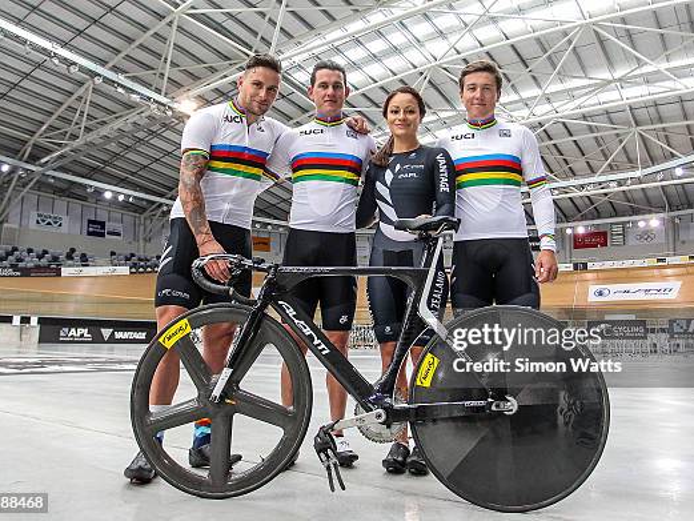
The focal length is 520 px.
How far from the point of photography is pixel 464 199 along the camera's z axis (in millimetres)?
2696

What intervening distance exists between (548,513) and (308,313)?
1.25m

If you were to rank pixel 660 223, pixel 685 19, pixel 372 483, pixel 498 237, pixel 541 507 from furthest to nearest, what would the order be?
pixel 660 223 > pixel 685 19 > pixel 498 237 > pixel 372 483 > pixel 541 507

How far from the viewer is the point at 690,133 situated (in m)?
20.4

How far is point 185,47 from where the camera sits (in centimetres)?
1614

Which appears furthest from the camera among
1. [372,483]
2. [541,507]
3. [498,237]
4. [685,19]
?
[685,19]

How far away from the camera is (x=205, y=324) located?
2.14m

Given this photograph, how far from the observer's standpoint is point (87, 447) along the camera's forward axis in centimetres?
277

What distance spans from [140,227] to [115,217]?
160 cm

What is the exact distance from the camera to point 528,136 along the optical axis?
2.78 m

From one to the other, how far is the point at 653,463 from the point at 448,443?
4.47 ft

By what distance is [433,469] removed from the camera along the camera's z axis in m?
1.91

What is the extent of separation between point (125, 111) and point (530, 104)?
587 inches

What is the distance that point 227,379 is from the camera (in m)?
2.09

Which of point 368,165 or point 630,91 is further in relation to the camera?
point 630,91

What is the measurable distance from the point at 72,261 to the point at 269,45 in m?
14.3

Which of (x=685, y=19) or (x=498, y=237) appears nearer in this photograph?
(x=498, y=237)

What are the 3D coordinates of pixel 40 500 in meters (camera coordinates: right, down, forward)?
(-1.11, 0.87, 1.91)

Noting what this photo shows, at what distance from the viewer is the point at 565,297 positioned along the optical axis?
1458cm

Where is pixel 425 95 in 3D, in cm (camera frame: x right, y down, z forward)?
(275, -576, 1801)

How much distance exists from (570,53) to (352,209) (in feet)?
50.9

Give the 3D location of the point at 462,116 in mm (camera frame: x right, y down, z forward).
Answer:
(4229, -5242, 18763)

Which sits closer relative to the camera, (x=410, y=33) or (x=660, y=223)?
(x=410, y=33)
